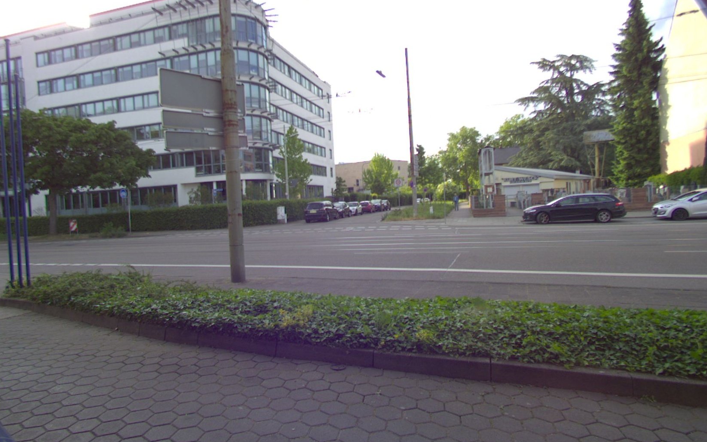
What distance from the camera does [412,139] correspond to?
30.7m

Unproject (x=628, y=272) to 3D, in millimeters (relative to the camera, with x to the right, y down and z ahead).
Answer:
(5611, 1019, 9290)

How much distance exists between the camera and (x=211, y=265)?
1315cm

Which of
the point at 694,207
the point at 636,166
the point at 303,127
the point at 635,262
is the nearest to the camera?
the point at 635,262

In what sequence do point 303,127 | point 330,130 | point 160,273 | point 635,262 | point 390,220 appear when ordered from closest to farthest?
point 635,262
point 160,273
point 390,220
point 303,127
point 330,130

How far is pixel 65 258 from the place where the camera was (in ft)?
56.7

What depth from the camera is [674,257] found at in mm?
10673

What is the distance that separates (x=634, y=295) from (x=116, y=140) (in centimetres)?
3353

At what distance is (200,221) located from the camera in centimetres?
3170

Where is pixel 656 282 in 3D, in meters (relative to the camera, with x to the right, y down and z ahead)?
(5.53, 1.08, 8.33)

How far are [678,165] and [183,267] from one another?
38.9m

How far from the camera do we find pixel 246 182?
41.1 meters

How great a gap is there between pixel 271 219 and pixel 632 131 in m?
33.1

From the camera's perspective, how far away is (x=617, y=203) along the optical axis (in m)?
23.0

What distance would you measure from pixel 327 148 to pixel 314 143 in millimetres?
6823

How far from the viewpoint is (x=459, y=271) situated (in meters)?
10.2

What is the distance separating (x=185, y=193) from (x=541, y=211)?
3267cm

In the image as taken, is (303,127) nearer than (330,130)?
Yes

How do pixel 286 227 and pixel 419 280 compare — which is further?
pixel 286 227

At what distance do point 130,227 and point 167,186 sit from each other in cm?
929

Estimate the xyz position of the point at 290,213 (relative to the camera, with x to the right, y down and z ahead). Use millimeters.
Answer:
(-5333, -649, 35498)

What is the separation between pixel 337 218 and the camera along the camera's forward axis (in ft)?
122
